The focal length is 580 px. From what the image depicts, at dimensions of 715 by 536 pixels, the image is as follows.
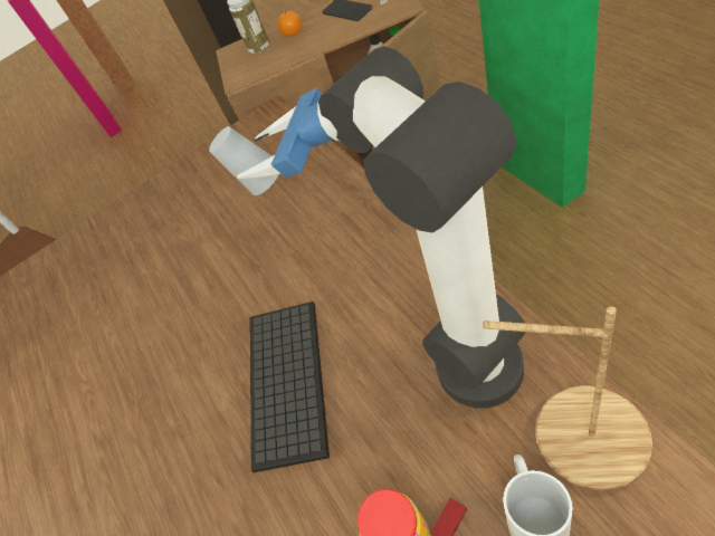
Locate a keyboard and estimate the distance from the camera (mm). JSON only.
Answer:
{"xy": [286, 389], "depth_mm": 991}

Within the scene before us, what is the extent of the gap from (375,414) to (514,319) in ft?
0.904

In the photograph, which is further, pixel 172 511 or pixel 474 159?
pixel 172 511

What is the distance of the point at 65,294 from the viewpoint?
4.270ft

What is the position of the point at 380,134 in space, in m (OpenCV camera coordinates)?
(0.025, -0.148, 0.644)

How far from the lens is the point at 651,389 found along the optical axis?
1.540m

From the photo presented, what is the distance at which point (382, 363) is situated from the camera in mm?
995

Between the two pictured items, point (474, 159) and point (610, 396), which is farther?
point (610, 396)

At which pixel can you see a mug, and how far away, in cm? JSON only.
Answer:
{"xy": [536, 504], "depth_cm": 80.8}

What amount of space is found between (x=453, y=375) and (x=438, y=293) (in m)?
0.200

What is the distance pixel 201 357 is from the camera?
3.596 ft

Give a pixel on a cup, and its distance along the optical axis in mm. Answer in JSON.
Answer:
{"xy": [241, 159], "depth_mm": 1003}

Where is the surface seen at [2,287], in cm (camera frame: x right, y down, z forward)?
(-88.2, 4.8, 137.5)

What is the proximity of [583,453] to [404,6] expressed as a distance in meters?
1.206

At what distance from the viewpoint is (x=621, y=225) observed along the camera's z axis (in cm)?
185.2

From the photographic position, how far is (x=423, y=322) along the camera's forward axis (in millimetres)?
1024

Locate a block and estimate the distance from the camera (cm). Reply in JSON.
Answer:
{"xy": [449, 518], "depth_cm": 81.1}

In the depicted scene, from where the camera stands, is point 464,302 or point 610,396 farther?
point 610,396

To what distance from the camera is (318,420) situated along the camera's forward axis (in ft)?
3.102

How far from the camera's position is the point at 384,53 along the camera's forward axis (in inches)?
31.47

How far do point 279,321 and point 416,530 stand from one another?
470 mm
